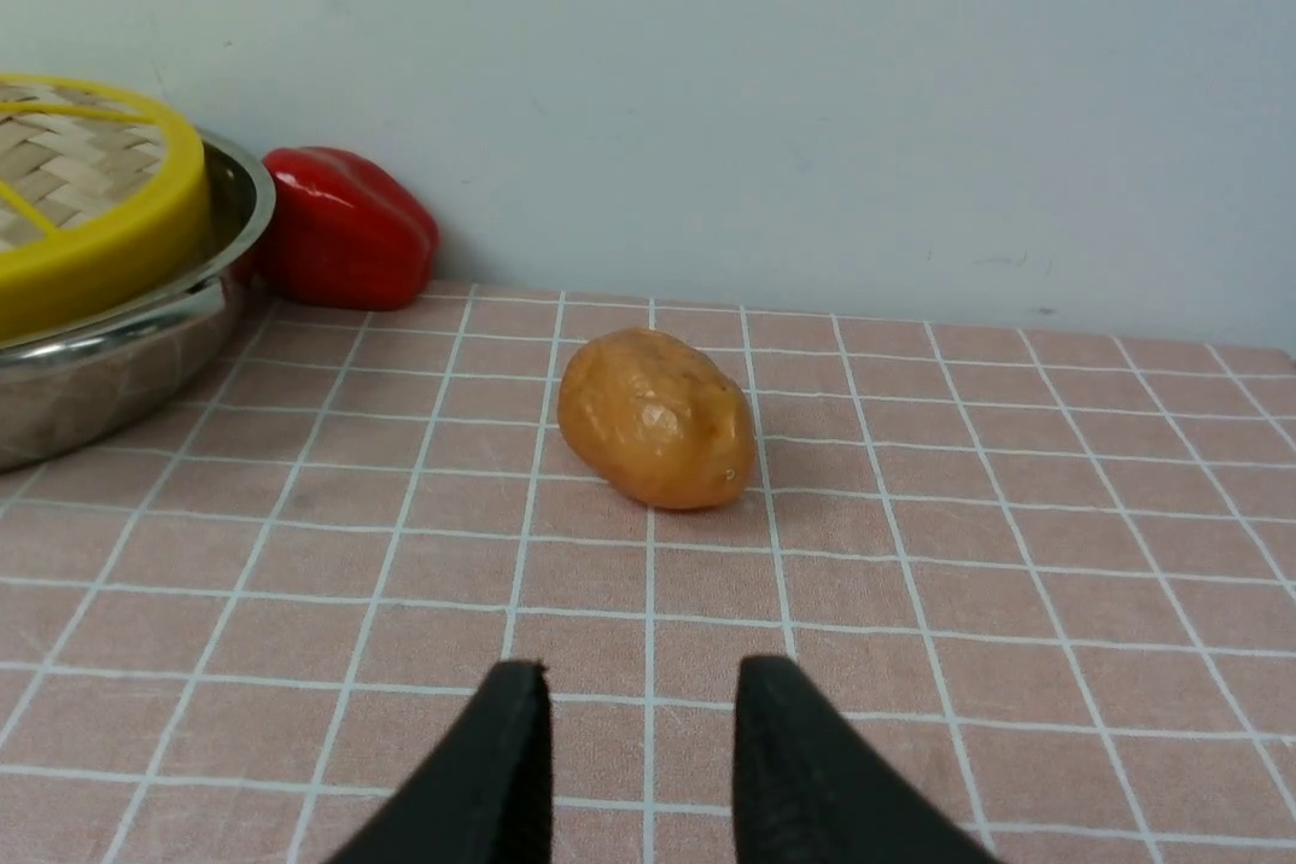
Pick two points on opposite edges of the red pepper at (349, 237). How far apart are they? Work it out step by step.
Real span ≈ 7.7 cm
Edges: (347, 308), (353, 153)
Span in the image = sqrt((353 - 347)^2 + (308 - 153)^2) = 155 px
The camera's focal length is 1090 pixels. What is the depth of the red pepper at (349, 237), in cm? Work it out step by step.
Distance from the camera = focal length * real span / span in the image = 1090 * 7.7 / 155 = 54.1 cm
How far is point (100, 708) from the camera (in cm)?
34.0
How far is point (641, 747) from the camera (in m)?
0.336
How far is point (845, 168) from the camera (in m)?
0.553
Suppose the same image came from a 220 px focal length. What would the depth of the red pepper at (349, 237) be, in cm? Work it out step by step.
Distance from the camera = focal length * real span / span in the image = 220 * 7.7 / 155 = 10.9 cm
